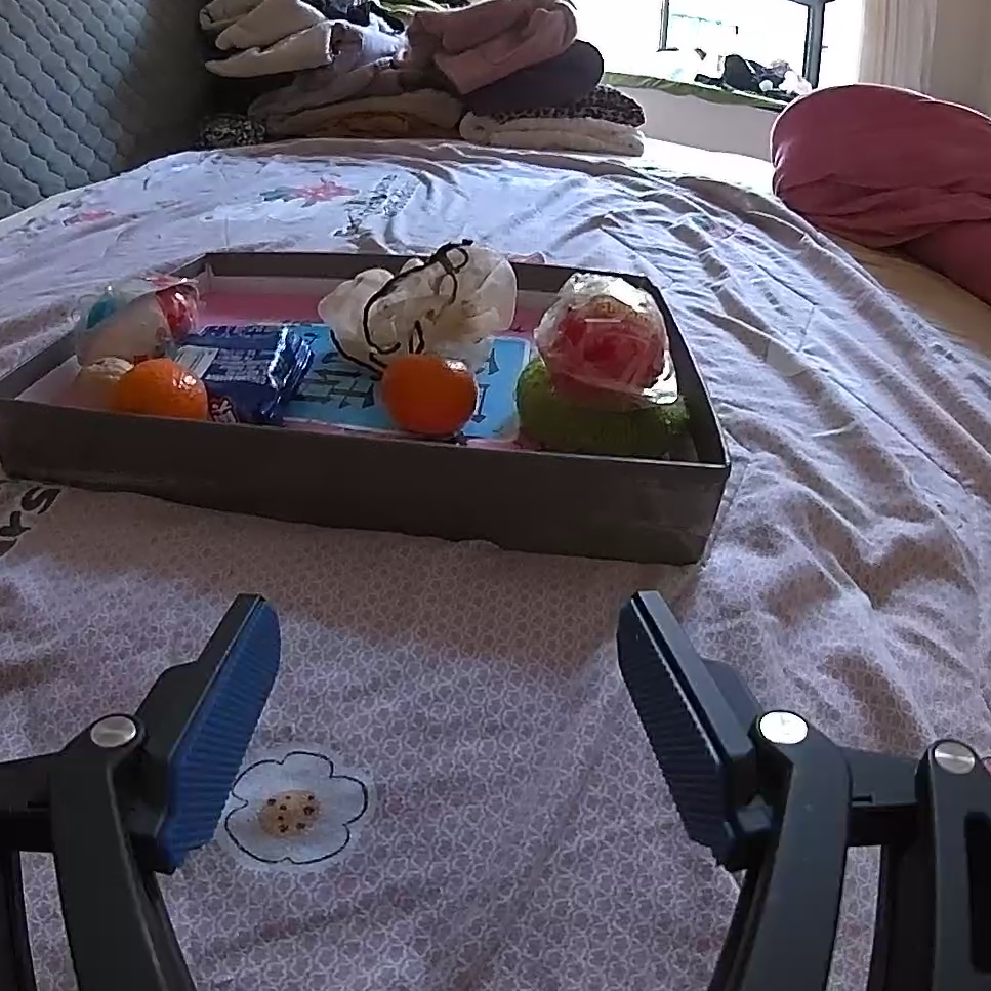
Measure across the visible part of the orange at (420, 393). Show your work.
True size ~ 3.8 cm
Endpoints: (381, 383), (476, 407)
Size in pixels = sqrt((476 - 381)**2 + (407 - 383)**2) = 98 px
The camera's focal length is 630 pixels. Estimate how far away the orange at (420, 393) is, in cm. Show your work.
Distance = focal length * true size / size in pixels = 630 * 3.8 / 98 = 24.4 cm
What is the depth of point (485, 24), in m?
1.09
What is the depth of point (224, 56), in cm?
118.6
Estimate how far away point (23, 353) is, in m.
0.32
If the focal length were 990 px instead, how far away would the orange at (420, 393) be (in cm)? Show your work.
Distance = focal length * true size / size in pixels = 990 * 3.8 / 98 = 38.4 cm
